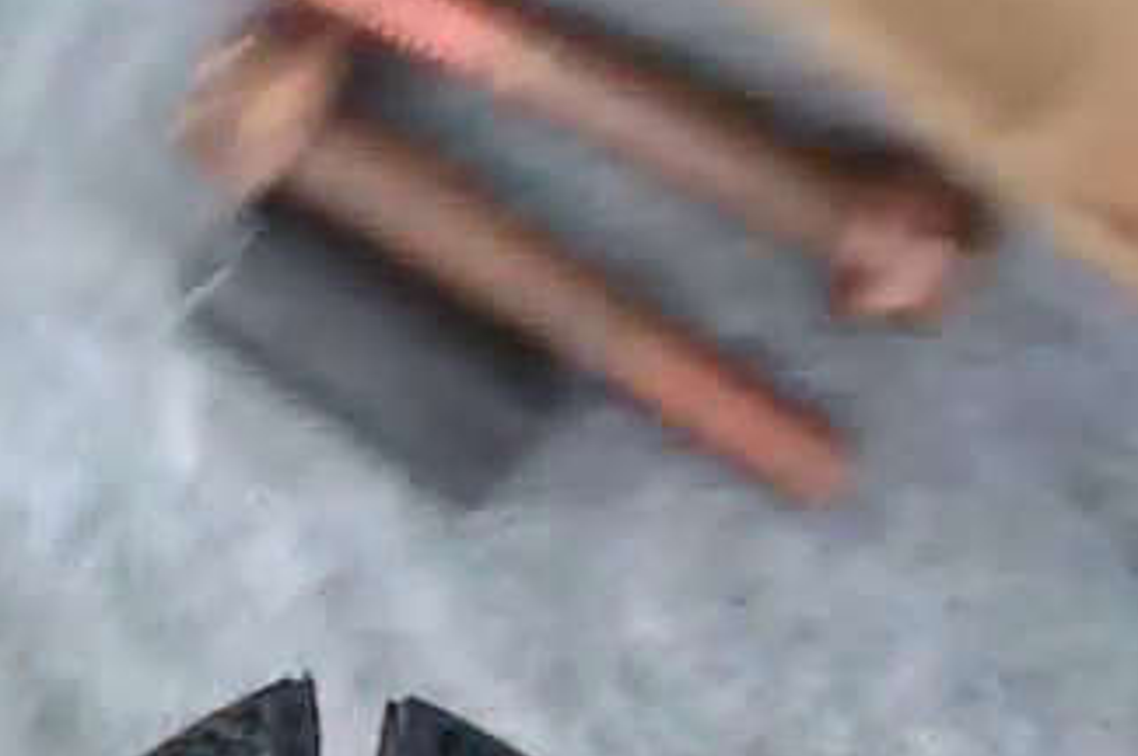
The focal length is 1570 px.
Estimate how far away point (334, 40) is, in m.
0.15
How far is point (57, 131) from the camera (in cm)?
15.7
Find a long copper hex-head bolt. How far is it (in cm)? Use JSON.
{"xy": [264, 124], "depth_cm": 14.3}
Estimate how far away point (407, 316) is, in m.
0.15
